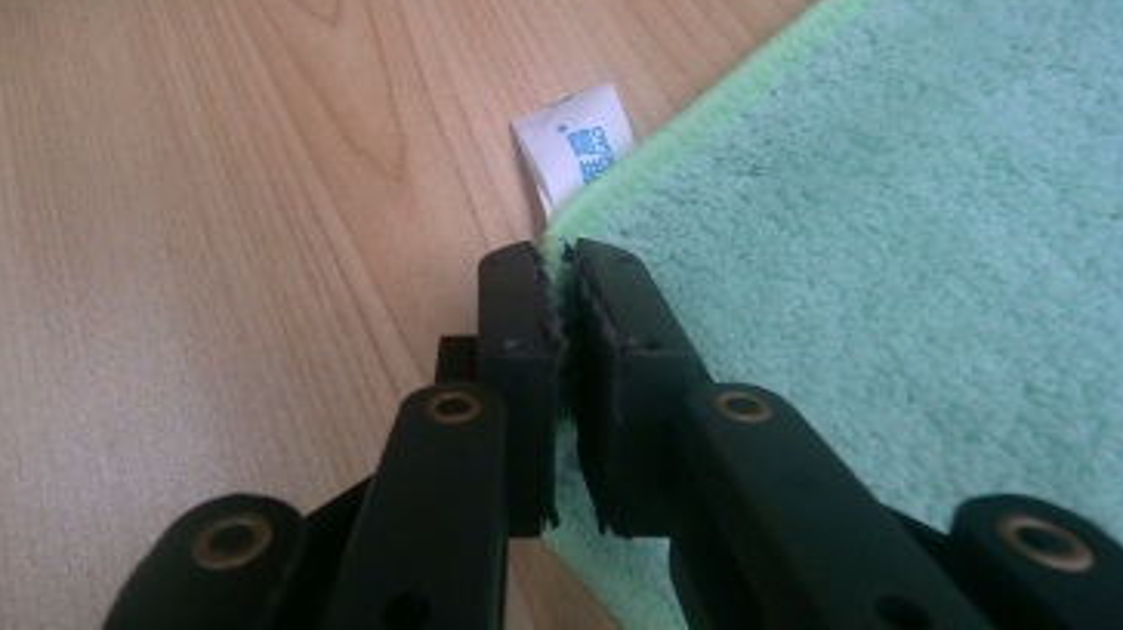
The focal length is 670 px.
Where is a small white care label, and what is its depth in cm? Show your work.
Position in the image: (575, 137)
Opposite edges: (529, 169), (630, 129)
Apparent size = sqrt((630 - 529)^2 + (169 - 129)^2) = 109 px
Physical size: about 2.0 cm
Distance from the camera = focal length * physical size / apparent size = 670 * 2.0 / 109 = 12.3 cm
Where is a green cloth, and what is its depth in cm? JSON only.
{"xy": [880, 214], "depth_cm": 10.0}
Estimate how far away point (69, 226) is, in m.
0.12
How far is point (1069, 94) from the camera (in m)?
0.11
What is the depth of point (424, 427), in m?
0.07
